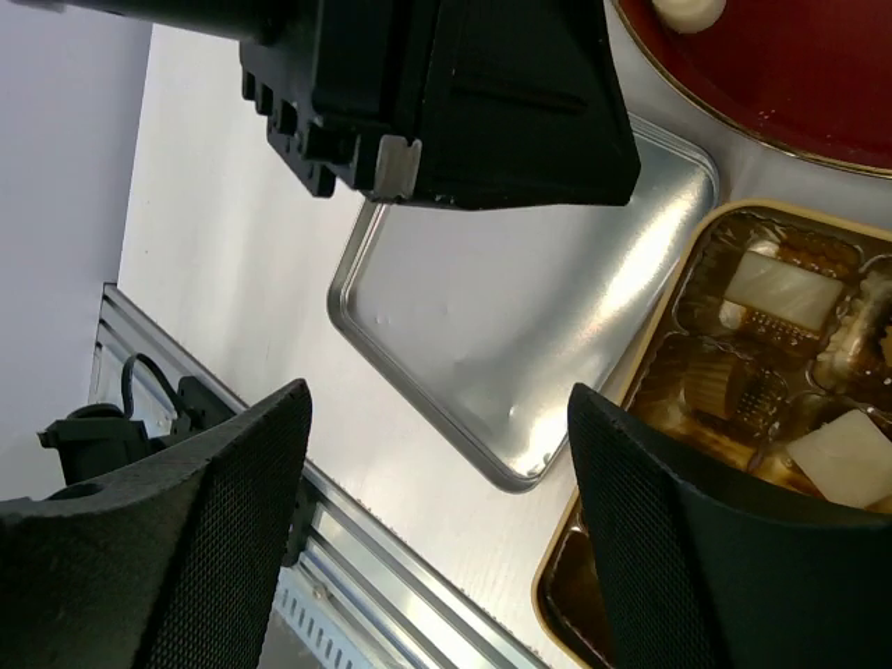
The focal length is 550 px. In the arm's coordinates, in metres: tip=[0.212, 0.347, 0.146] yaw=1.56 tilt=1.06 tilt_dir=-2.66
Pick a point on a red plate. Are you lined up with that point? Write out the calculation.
Red plate: pixel (795, 73)
Going straight down, the gripper lands at: (623, 376)
Error right in the picture: about 0.068 m
Error up in the picture: about 0.118 m
Picture right, in the arm's axes = (cos(yaw), sin(yaw)) = (cos(1.56), sin(1.56)) = (0.011, 1.000)
Picture up, in the arm's axes = (-sin(yaw), cos(yaw)) = (-1.000, 0.011)
Move = error right * picture right + error up * picture up = 0.068 * (0.011, 1.000) + 0.118 * (-1.000, 0.011) = (-0.117, 0.069) m
New position = tip + move = (0.212, 0.347) + (-0.117, 0.069) = (0.095, 0.416) m
Length of the move = sqrt((-0.117)^2 + 0.069^2) = 0.136 m
Lined up (within 0.02 m)? 0.136 >= 0.02, so no
